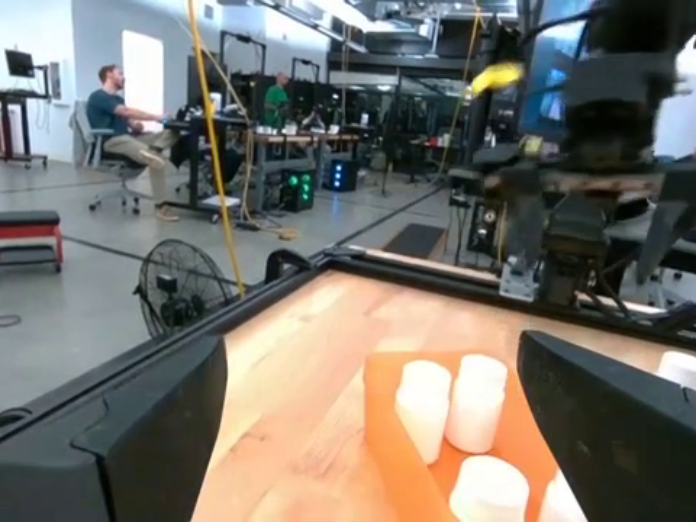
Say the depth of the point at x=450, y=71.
roughly 5.29 metres
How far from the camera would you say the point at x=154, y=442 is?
roughly 0.07 metres
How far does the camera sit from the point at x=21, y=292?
roughly 2.53 metres
